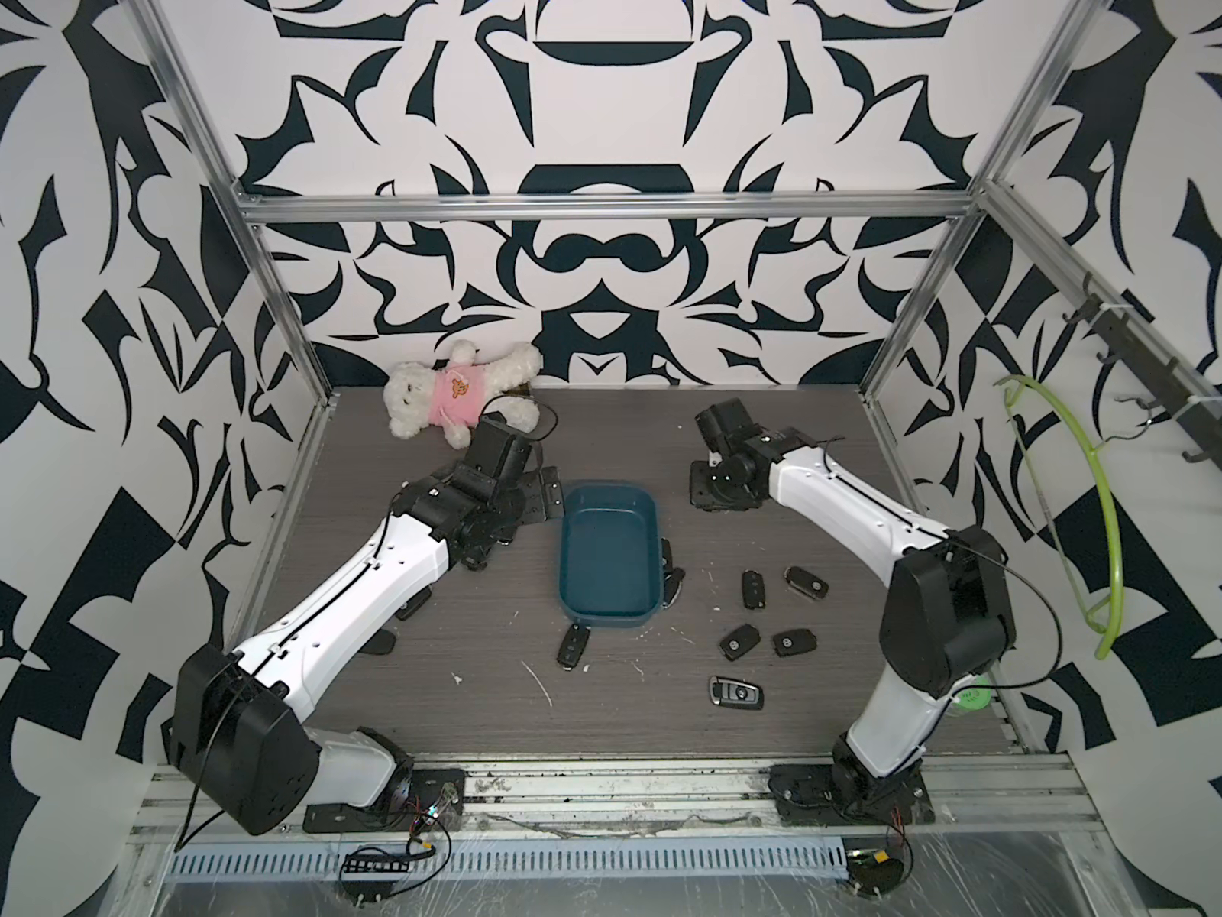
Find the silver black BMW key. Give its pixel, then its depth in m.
(724, 691), 0.830 m
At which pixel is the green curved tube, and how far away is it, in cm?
(1032, 380), 84.0 cm
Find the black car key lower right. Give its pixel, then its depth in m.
(784, 643), 0.874 m
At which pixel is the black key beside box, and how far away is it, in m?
(673, 575), 0.950 m
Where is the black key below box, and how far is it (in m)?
(576, 638), 0.879 m
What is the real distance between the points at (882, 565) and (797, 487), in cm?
11.5
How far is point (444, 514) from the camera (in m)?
0.545
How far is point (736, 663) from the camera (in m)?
0.868
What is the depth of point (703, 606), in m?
0.923
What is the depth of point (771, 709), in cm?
83.6
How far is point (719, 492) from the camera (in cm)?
79.3
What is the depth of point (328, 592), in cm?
47.2
